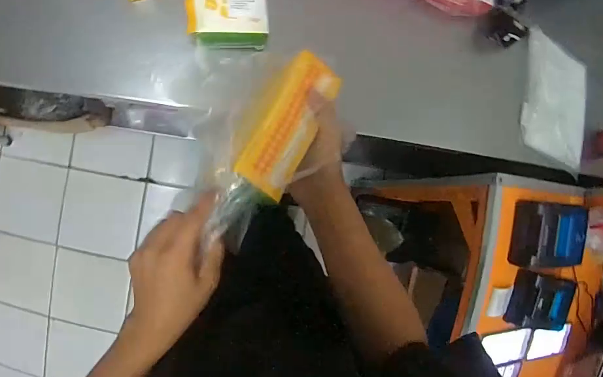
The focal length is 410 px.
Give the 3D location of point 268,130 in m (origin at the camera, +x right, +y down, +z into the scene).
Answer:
(-0.034, -0.060, 0.413)

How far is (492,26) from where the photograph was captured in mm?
719

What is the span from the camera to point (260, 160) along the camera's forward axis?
40.3 cm

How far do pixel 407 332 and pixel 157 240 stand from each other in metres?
0.289

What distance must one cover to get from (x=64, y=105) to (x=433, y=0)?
0.909 m

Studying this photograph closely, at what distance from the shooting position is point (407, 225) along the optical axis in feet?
4.040

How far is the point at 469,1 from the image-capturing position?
26.14 inches

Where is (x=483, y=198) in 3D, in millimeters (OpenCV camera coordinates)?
(382, 31, 777)

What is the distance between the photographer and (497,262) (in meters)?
0.734

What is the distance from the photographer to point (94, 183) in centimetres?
130.2

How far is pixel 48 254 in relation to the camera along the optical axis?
4.155ft

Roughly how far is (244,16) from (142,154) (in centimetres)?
95.6

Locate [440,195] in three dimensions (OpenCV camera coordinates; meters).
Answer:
(0.339, 0.024, 0.932)

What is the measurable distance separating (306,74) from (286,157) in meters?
0.105

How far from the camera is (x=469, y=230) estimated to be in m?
0.811

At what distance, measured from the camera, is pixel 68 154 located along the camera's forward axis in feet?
4.162
